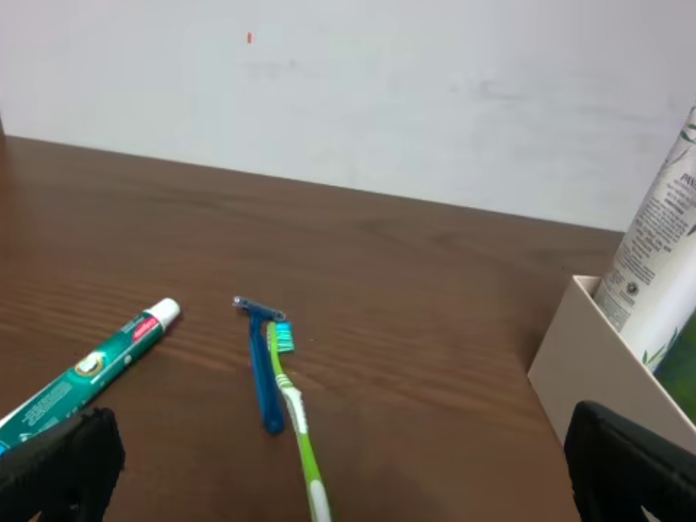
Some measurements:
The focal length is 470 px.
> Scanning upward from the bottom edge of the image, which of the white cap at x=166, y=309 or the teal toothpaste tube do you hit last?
the white cap
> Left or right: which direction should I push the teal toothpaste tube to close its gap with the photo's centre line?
right
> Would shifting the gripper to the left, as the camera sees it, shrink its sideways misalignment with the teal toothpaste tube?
yes
